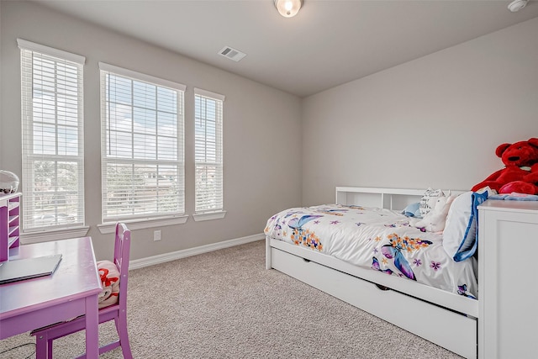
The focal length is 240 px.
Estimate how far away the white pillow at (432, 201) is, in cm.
247.7
